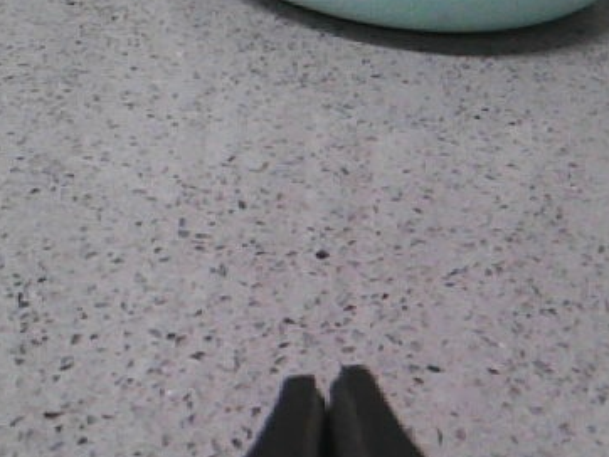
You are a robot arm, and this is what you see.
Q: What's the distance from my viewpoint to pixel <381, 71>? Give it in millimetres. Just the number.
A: 288
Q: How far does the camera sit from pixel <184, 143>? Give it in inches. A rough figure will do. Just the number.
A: 10
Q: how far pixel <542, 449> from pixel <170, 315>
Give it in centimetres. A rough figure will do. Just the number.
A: 9
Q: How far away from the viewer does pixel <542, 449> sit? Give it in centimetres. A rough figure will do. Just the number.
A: 17
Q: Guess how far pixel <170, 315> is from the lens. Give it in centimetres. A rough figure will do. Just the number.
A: 19
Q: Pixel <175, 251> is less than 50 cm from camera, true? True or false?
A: True.
